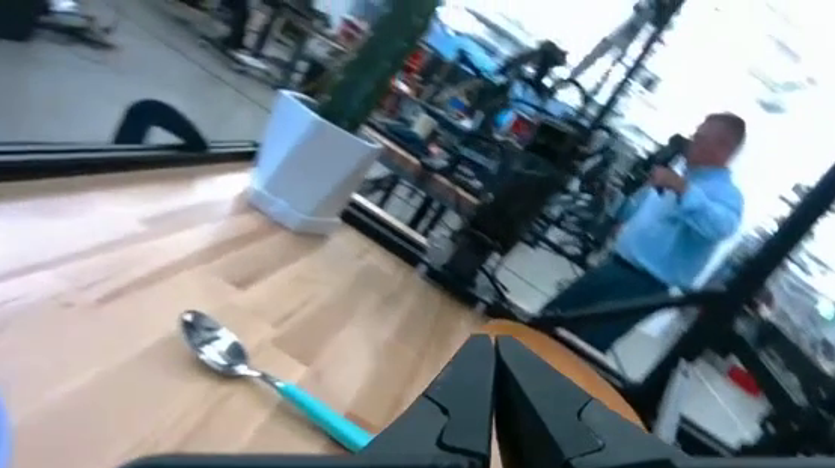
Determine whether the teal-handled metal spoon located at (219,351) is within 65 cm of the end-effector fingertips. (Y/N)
Y.
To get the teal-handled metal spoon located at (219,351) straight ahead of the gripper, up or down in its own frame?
Down.
